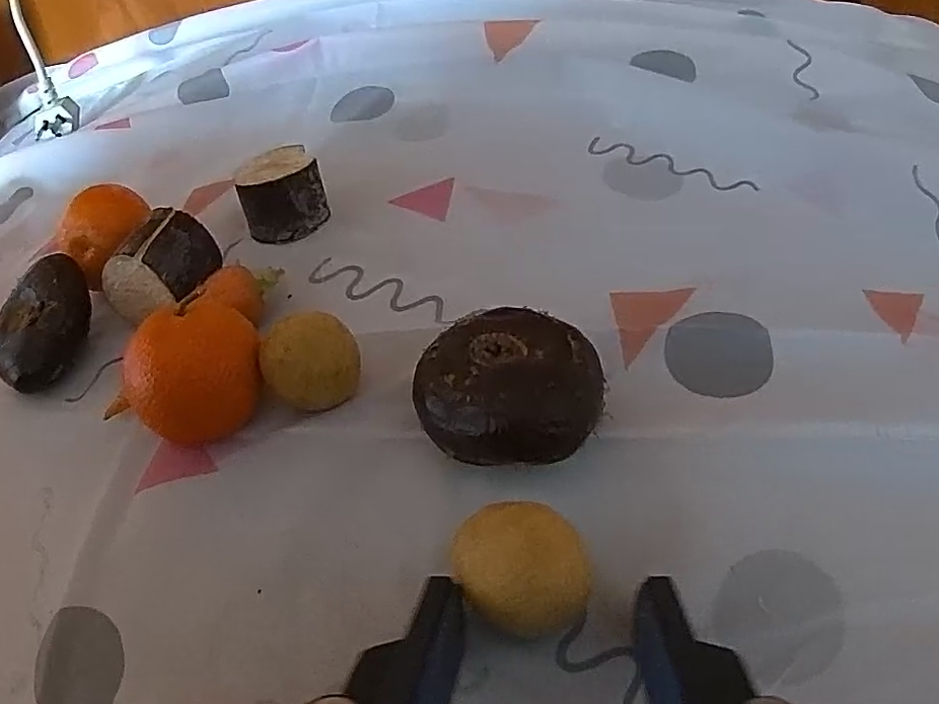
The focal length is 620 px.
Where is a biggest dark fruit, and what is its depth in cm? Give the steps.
Position in the image: (512, 382)
Opposite edges: (413, 386), (604, 386)
Apparent size = 604 - 413 = 191 px
Physical size ≈ 4.3 cm
Depth = focal length × physical size / apparent size = 620 × 4.3 / 191 = 14.0 cm
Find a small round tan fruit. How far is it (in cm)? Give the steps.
Position in the image: (518, 560)
Opposite edges: (486, 506), (560, 629)
Apparent size = √((560 - 486)² + (629 - 506)²) = 144 px
Physical size ≈ 2.8 cm
Depth = focal length × physical size / apparent size = 620 × 2.8 / 144 = 12.1 cm
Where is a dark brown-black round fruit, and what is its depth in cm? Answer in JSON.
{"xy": [40, 331], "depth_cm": 15.0}
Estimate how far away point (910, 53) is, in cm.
29.5
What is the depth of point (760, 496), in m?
0.14
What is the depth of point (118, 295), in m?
0.16
